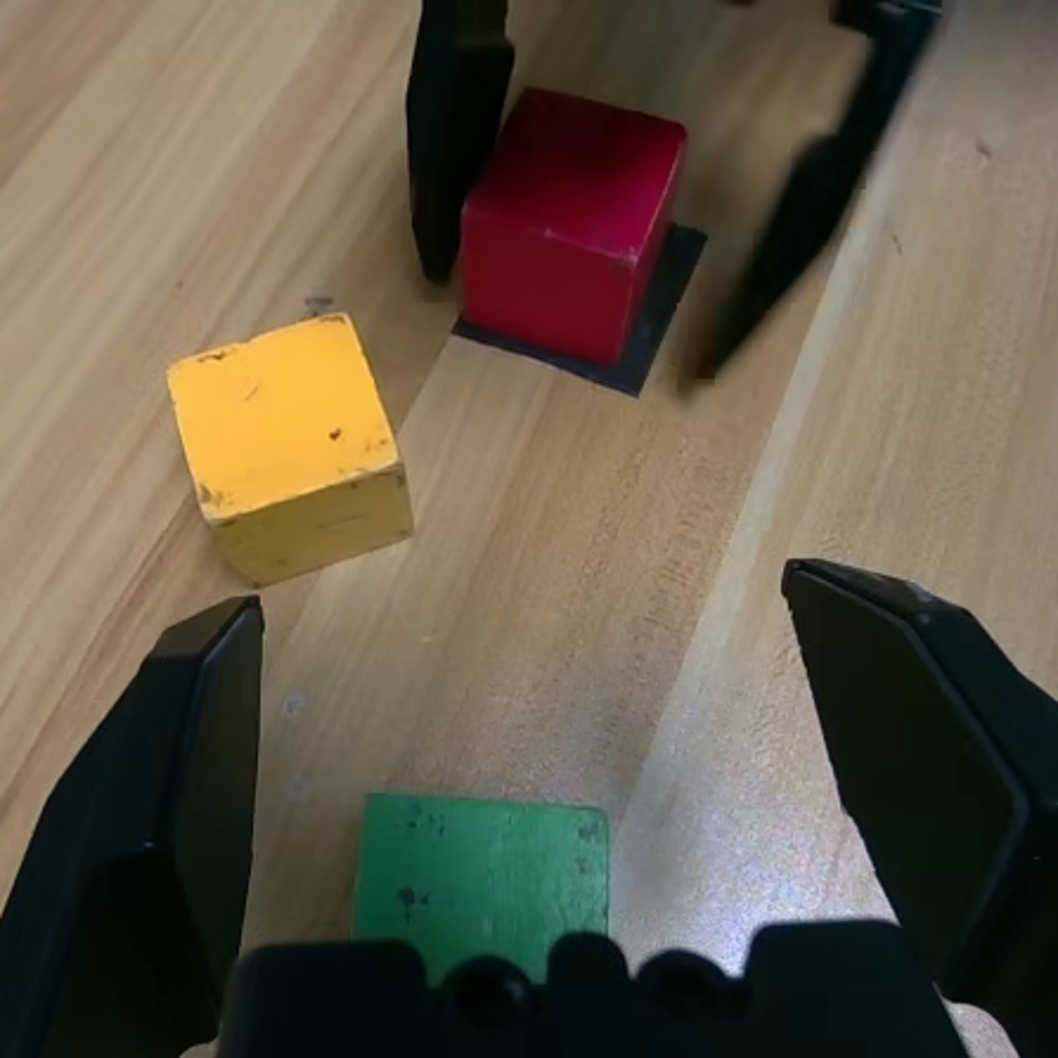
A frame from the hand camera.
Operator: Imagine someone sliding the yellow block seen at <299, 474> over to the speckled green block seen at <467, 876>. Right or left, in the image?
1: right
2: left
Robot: 1: right
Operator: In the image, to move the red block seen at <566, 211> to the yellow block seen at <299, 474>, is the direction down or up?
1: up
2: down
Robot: 2: down
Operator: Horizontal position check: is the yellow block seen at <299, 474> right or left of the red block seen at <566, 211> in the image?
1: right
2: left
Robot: 2: left
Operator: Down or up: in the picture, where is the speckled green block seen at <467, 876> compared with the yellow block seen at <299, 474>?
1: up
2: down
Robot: 2: down
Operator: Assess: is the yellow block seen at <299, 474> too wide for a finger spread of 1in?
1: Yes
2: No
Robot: 1: Yes
